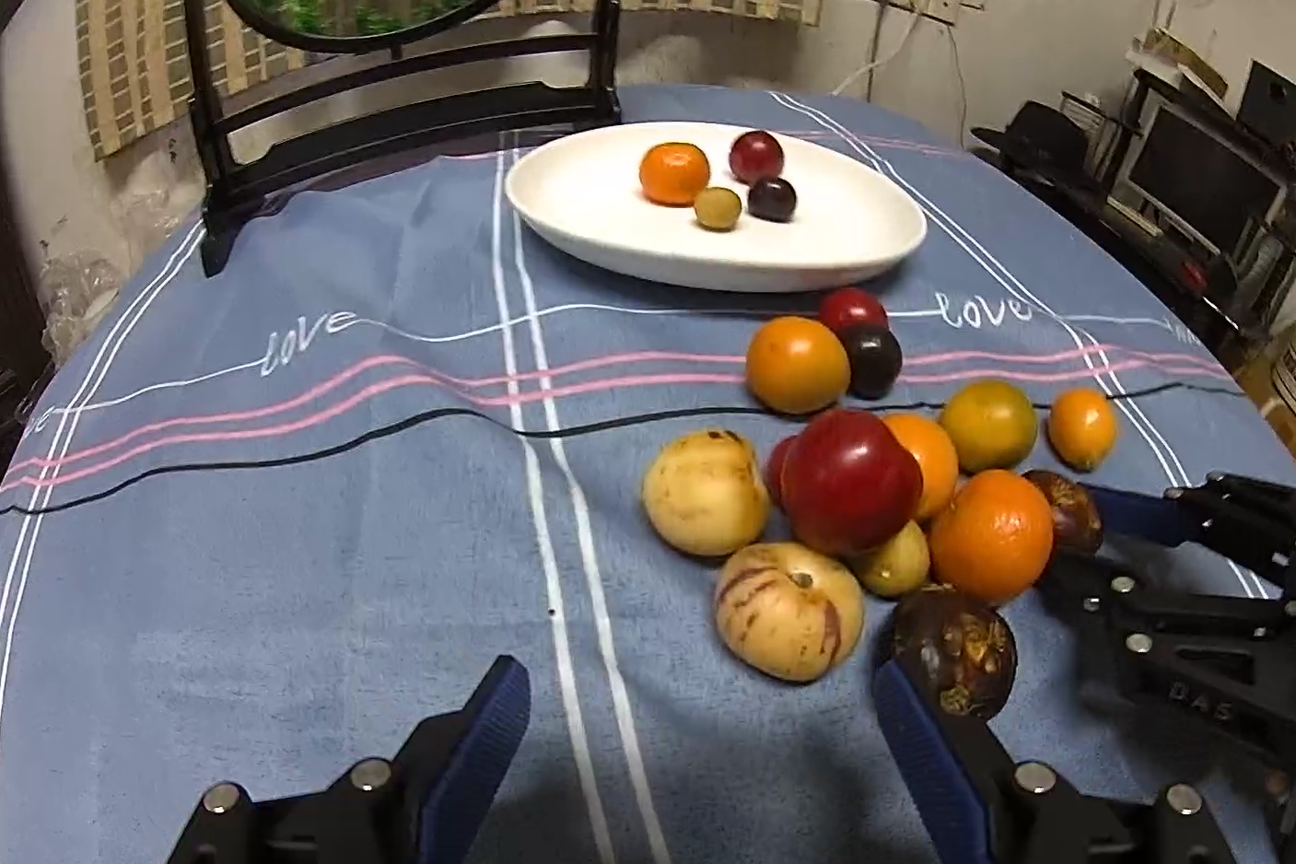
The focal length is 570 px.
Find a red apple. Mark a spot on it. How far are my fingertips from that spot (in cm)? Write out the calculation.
Where the fingertips would meet: at (698, 660), depth: about 13.1 cm
Red apple: at (849, 482), depth: about 13.9 cm
Forward = object depth - fingertip depth = 13.9 - 13.1 = 0.8 cm
Right of the fingertips: about 3.8 cm
Down from the fingertips: about -4.3 cm
Total distance = sqrt(forward^2 + right^2 + down^2) = sqrt(0.8^2 + 3.8^2 + (-4.3)^2) = 5.8 cm
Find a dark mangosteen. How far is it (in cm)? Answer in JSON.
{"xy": [1066, 509], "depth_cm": 16.8}
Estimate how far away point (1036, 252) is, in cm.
34.9
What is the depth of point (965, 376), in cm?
24.8
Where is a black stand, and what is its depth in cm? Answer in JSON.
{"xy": [407, 113], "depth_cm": 32.7}
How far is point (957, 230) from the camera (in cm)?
35.1
